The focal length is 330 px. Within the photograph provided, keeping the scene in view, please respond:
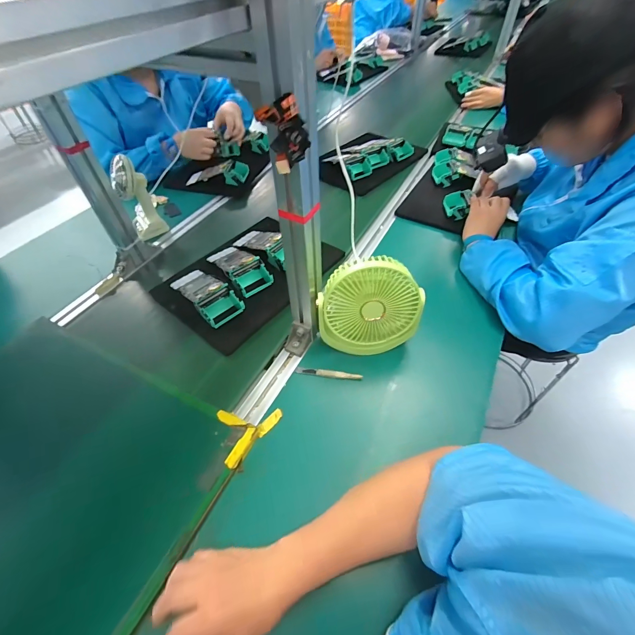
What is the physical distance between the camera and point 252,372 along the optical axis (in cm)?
56.6

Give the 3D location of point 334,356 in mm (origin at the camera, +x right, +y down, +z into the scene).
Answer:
(30, 69, 578)

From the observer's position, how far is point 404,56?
187.7cm

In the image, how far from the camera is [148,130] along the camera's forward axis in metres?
1.096

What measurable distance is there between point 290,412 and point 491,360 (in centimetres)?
34.5

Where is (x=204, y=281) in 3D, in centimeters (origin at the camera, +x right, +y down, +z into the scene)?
(-22.9, -7.3, 67.1)

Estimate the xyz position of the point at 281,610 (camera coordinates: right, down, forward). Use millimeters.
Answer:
(-38, 308, 347)

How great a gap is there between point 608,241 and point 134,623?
30.90 inches

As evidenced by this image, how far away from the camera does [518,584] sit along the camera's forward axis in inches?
7.56

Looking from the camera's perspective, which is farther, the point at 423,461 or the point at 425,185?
the point at 425,185

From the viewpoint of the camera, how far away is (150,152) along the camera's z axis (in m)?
0.978

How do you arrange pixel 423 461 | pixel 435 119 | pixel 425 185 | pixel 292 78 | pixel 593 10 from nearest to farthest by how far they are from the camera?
pixel 292 78
pixel 423 461
pixel 593 10
pixel 425 185
pixel 435 119

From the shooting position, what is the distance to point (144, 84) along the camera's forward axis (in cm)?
103.8

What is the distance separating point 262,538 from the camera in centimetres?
43.7

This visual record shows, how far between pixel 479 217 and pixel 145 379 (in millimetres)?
728

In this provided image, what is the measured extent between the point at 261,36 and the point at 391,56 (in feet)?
6.845

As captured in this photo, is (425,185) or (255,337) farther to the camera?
(425,185)

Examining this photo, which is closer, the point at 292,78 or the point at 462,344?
the point at 292,78

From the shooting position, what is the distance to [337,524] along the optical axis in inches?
15.14

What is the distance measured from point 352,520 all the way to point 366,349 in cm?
25.8

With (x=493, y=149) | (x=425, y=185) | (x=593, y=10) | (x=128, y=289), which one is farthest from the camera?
(x=425, y=185)

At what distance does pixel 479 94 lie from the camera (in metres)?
1.334

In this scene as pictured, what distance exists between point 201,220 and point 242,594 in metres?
0.801
